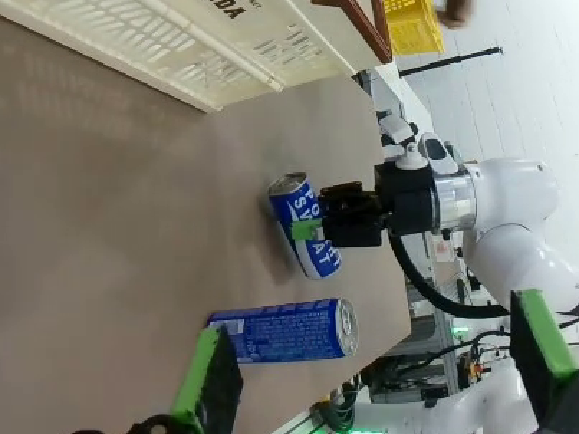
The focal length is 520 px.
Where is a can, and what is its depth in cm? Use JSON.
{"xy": [309, 331], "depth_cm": 41.3}
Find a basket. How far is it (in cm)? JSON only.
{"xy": [415, 30], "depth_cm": 147.0}
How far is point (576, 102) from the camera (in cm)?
364.3
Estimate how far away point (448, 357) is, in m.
2.467
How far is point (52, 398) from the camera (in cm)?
26.6
